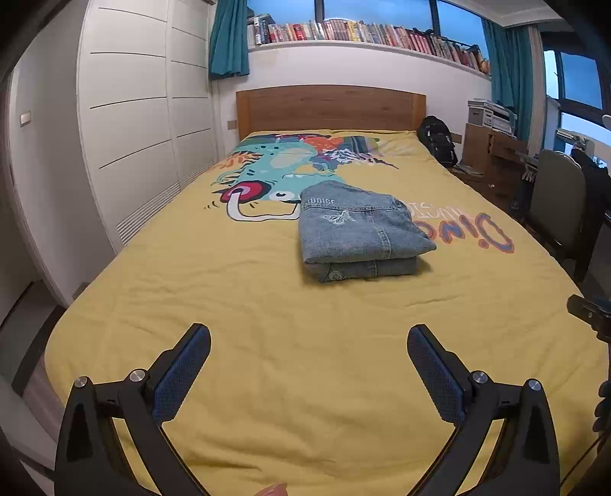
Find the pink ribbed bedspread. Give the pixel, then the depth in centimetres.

There isn't a pink ribbed bedspread in this view.

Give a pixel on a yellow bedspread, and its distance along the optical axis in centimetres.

x=267, y=324, 34.3cm

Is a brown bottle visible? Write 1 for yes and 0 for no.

0

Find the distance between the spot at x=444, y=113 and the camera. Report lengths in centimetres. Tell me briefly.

About 150.2cm from the camera.

